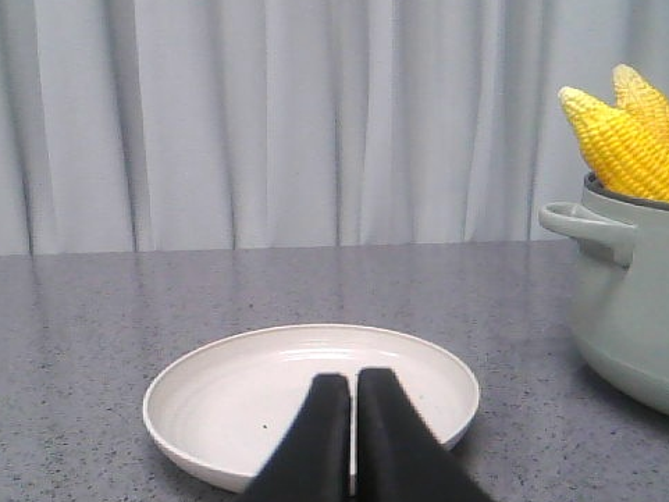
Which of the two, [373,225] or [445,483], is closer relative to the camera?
[445,483]

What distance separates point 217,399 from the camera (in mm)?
441

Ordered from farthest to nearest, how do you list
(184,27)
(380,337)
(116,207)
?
(116,207)
(184,27)
(380,337)

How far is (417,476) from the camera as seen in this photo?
83 millimetres

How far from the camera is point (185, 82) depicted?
80.4cm

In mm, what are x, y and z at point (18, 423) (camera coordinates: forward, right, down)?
(446, -199, 109)

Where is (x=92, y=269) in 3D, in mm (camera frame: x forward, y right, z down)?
(784, -271, 20)

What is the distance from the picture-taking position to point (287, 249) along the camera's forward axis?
0.85 metres

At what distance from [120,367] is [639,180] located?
0.39 m

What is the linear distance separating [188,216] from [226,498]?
0.54m

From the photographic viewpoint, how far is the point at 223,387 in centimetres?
45.6

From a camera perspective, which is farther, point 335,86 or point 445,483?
point 335,86

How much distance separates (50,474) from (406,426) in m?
0.35

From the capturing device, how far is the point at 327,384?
11.1cm

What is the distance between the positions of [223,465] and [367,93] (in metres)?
0.55

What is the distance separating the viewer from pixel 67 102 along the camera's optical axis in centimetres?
80.5

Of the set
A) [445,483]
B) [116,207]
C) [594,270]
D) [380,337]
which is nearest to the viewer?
[445,483]

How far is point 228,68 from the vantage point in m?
0.82

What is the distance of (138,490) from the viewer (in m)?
0.37

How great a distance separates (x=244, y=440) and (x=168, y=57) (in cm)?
53.2

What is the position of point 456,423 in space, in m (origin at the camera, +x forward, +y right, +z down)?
(0.395, 0.070, 0.099)

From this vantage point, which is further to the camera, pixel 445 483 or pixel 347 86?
pixel 347 86

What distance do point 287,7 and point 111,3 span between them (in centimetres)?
20.2
